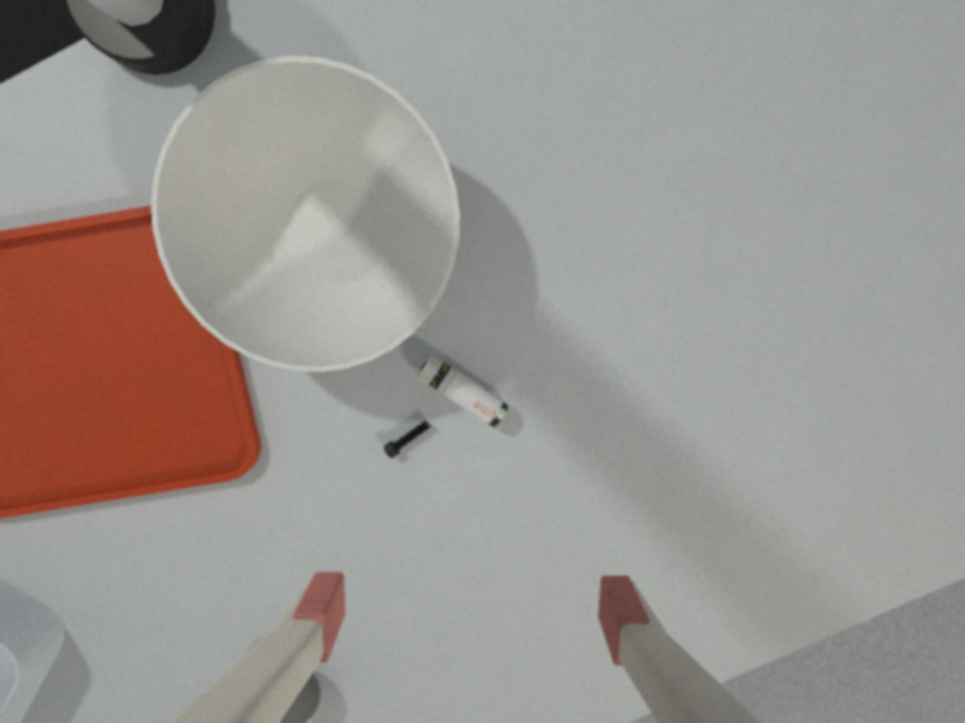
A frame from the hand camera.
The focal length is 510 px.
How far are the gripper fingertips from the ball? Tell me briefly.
The gap is 37.4 cm.
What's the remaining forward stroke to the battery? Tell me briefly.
About 25.4 cm along the axis.
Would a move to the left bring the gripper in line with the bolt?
Yes
